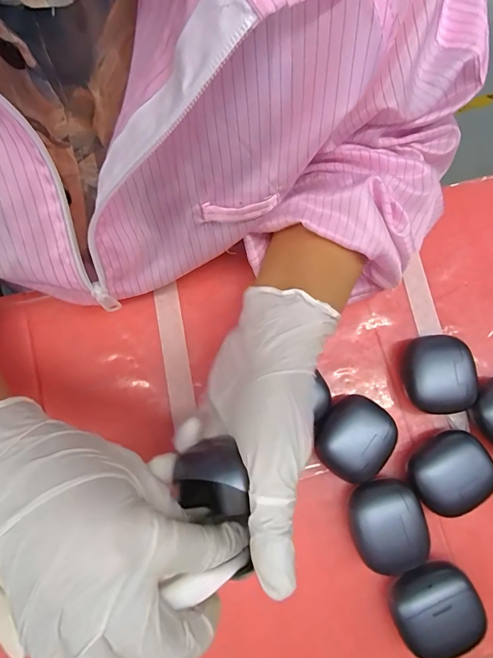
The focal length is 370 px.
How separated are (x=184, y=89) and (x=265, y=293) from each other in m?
0.10

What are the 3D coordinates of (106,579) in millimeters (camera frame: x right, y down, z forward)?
(-55, 99, 144)

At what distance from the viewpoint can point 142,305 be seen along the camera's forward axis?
299mm

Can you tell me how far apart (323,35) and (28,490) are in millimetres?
231

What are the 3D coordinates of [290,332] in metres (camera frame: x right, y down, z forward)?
(0.022, 0.002, 0.185)

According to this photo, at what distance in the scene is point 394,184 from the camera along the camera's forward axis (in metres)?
0.23

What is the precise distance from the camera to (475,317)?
0.30m

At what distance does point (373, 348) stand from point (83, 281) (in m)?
0.22

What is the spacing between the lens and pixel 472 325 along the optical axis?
30.1cm

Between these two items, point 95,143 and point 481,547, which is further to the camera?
point 481,547

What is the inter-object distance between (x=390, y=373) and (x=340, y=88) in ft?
0.67

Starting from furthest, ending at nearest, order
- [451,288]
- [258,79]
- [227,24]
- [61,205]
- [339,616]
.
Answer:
[451,288], [339,616], [61,205], [258,79], [227,24]

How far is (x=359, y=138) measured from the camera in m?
0.24

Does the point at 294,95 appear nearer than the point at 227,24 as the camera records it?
No

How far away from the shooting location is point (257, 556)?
0.16 metres

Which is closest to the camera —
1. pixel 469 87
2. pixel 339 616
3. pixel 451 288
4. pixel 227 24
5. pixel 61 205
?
pixel 227 24

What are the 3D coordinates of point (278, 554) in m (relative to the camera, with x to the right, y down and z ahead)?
(0.014, 0.099, 0.161)

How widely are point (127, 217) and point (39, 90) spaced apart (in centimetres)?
6.8

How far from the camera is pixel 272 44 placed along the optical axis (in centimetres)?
15.1

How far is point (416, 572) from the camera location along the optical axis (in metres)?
0.25

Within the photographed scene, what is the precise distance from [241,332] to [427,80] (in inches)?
7.42

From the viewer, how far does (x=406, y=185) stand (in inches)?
9.16

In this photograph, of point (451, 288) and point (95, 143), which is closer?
point (95, 143)
